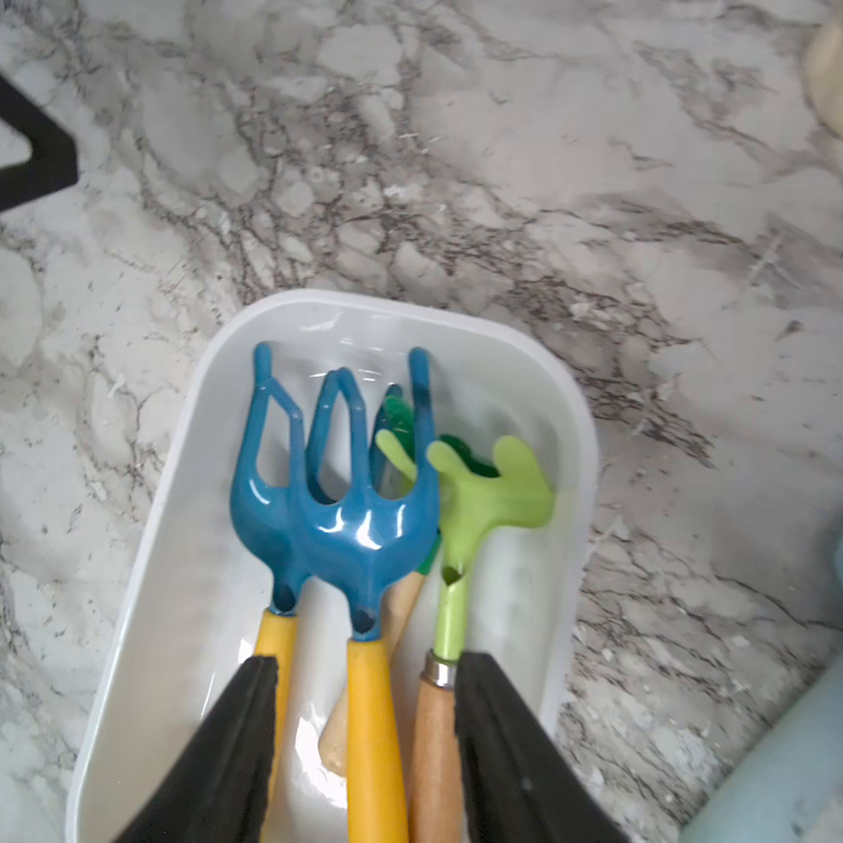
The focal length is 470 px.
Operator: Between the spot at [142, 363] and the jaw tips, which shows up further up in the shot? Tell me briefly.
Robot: The spot at [142, 363] is further up in the shot.
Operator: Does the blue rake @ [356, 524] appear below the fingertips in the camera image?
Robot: No.
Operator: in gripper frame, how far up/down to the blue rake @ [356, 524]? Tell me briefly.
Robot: Go 3.7 centimeters down.
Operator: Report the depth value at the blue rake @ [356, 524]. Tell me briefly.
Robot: The blue rake @ [356, 524] sits about 19.8 centimeters away.
